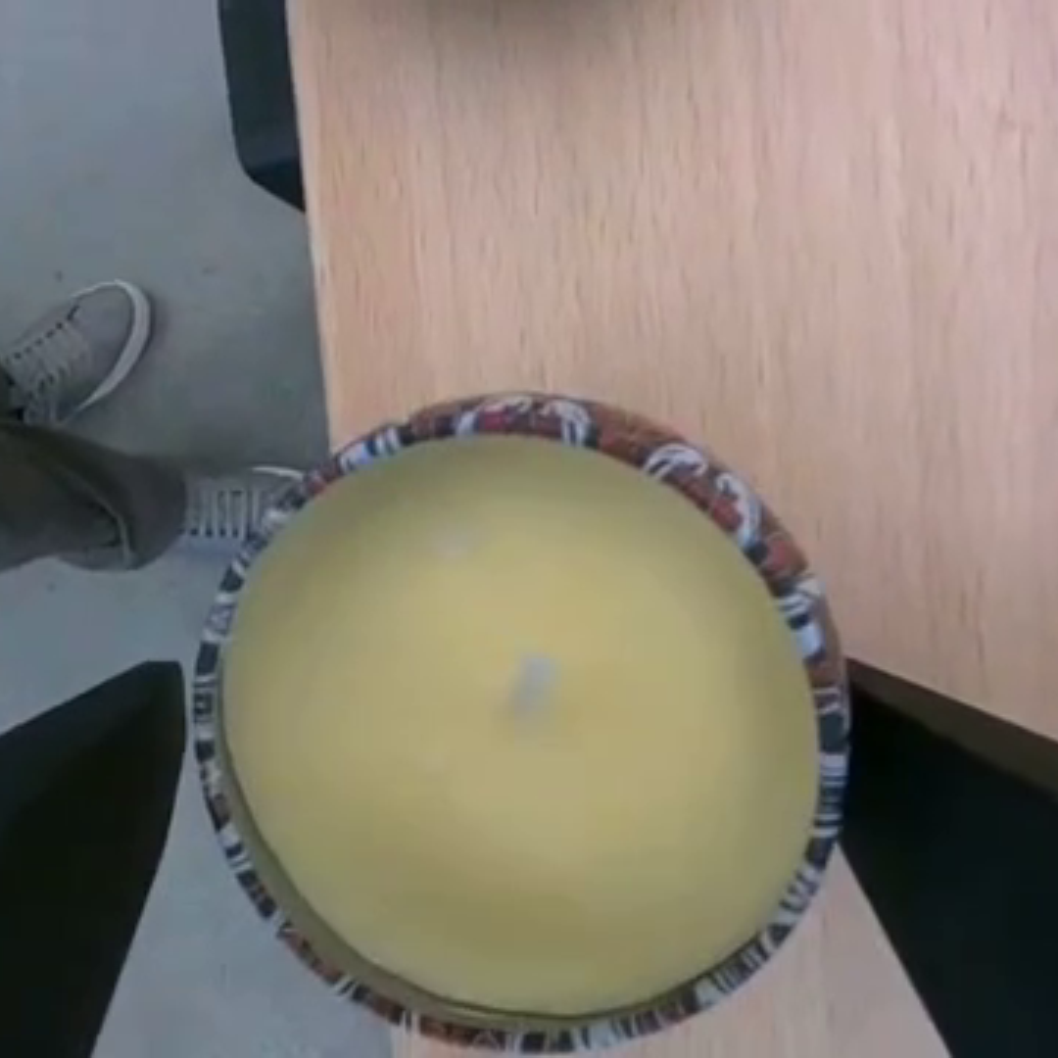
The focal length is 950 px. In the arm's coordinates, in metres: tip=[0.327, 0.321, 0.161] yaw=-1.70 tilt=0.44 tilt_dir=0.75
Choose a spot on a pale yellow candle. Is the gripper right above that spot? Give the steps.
Pale yellow candle: at (518, 706)
Going straight down, the gripper lands at: (493, 697)
Gap right in the picture ≈ 0.008 m
Gap up in the picture ≈ 0.006 m
Picture right, in the arm's axes = (cos(yaw), sin(yaw)) = (cos(-1.70), sin(-1.70)) = (-0.129, -0.992)
Picture up, in the arm's axes = (-sin(yaw), cos(yaw)) = (0.992, -0.129)
Move = gap right × picture right + gap up × picture up = 0.008 × (-0.129, -0.992) + 0.006 × (0.992, -0.129) = (0.005, -0.009) m
Goal = tip + move = (0.327, 0.321) + (0.005, -0.009) = (0.332, 0.312) m
Length of the move = √(0.005² + (-0.009)²) = 0.010 m
Lined up (within 0.02 m)? 0.010 < 0.02, so yes
